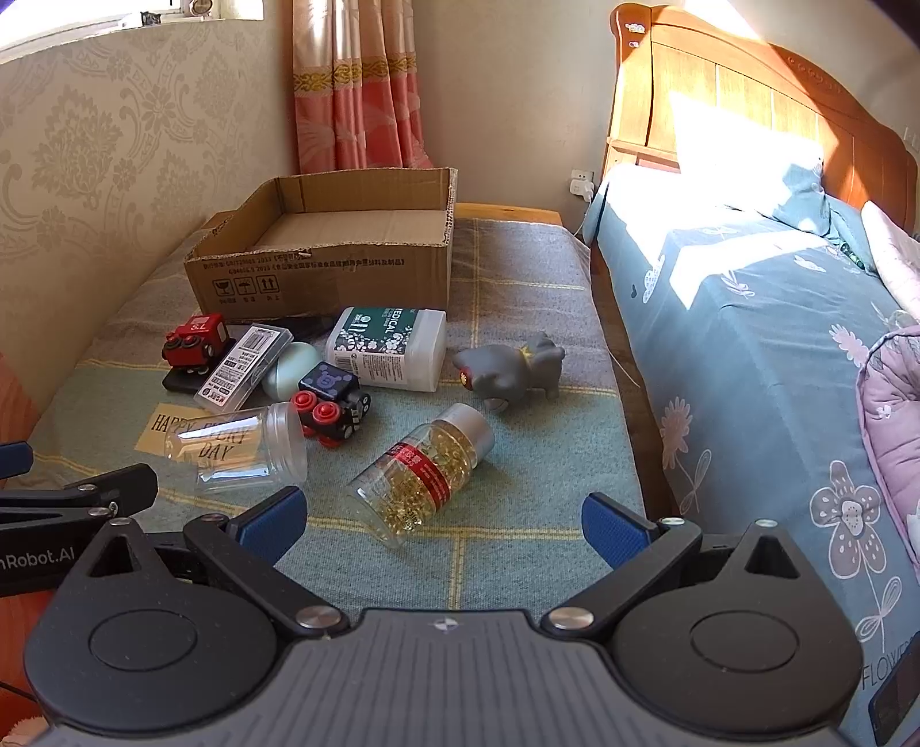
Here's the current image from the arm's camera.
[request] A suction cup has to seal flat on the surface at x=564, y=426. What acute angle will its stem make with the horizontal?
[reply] 90°.
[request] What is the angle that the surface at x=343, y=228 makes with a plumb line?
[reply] 89°.
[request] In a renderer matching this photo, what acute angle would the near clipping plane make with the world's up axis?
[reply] 44°.
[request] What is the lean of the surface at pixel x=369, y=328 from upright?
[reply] 87°.
